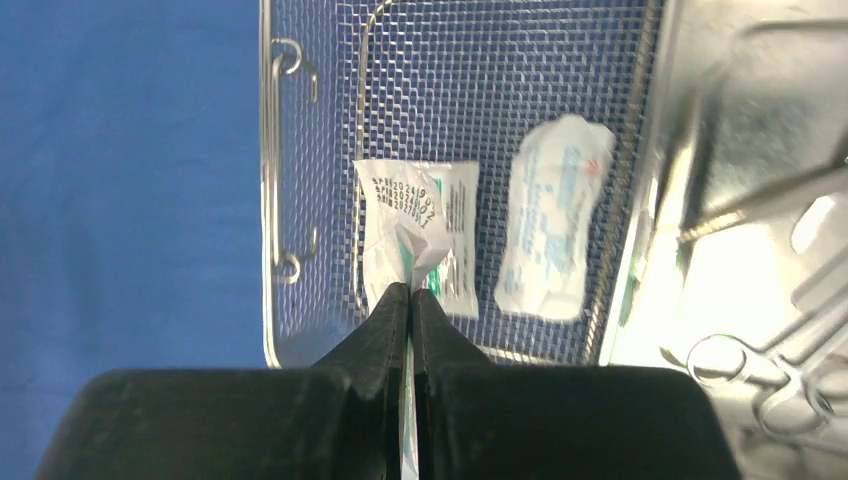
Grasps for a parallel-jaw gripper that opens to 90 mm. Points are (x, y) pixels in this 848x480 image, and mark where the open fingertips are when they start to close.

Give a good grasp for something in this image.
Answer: [[489, 212], [614, 225]]

